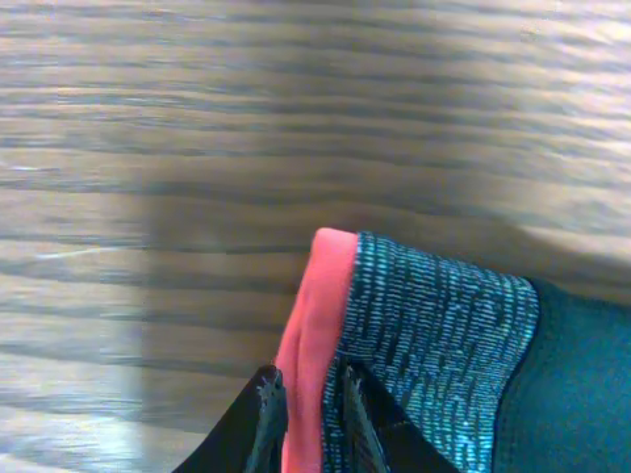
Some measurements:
* **point (456, 287) depth value:** 10.0 centimeters
* **sensor-to-point (50, 273) distance:** 10.2 centimeters
* **measured depth of point (291, 233):** 10.3 centimeters
* **point (422, 275) → point (50, 273) length:** 8.9 centimeters
